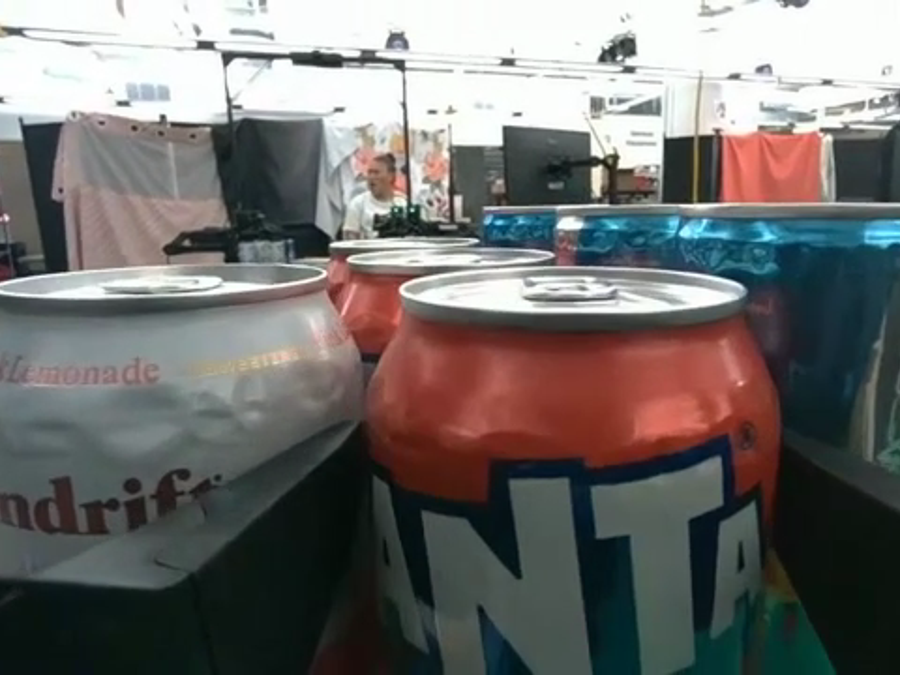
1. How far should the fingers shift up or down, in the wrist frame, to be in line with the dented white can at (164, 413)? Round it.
up by 2 centimetres
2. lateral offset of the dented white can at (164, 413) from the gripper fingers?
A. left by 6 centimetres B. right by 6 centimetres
A.
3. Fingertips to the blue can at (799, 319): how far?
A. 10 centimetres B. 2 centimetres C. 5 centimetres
C.
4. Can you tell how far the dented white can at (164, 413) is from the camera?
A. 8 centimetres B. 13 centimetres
A.
